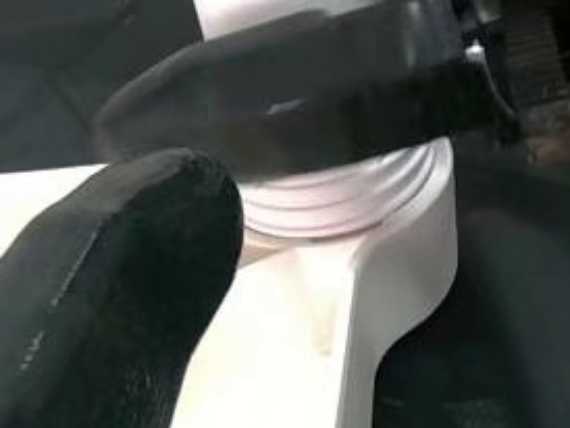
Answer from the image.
**Question:** Okay, how far behind the spot at pixel column 196, row 88 does the spot at pixel column 485, row 260 sit in cm?
**Answer:** 7.1

**Question:** How far from the camera would you say the spot at pixel column 113, row 275 is in cm?
**Answer:** 7.4

**Question:** Taking depth into account, what's the distance between the spot at pixel column 485, row 260 and the spot at pixel column 446, row 354 in cm?
**Answer:** 3.0

**Question:** Which sits in front relative to the camera, the spot at pixel column 61, row 283 or the spot at pixel column 446, row 354?
**Answer:** spot at pixel column 61, row 283

**Question:** Need depth of the spot at pixel column 211, row 279 from the camera. [cm]
**Answer:** 9.6

**Question:** Find the depth of the spot at pixel column 487, row 55. [cm]
**Answer:** 12.3

